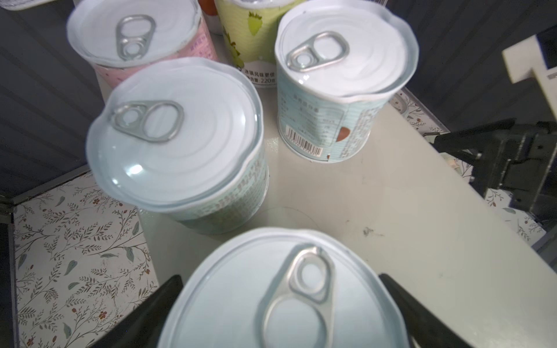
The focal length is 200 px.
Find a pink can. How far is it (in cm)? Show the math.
Position in the image: (124, 35)
Edge pixels: (75, 50), (202, 16)
Size in the image = √((202 - 75)² + (50 - 16)²) = 131 px
Actual size ≈ 7.0 cm
Distance from the camera = focal length · actual size / size in the image = 200 · 7.0 / 131 = 10.7 cm
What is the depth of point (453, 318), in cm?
11.1
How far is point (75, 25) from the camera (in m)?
0.11
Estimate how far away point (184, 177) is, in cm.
8.0
